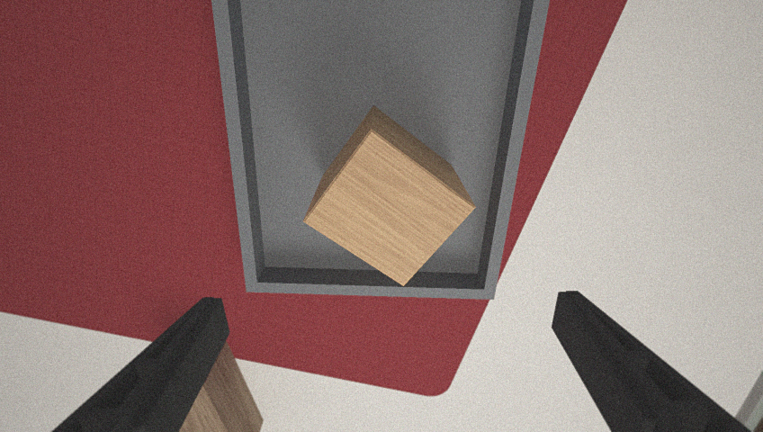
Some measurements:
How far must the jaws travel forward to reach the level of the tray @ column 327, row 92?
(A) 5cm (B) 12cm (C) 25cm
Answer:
(B)
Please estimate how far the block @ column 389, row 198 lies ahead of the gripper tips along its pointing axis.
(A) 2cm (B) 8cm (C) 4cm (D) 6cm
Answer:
(D)
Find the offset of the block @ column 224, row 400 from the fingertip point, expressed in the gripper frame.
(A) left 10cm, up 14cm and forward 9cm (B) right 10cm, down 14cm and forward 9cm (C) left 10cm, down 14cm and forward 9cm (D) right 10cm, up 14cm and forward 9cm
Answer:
(C)
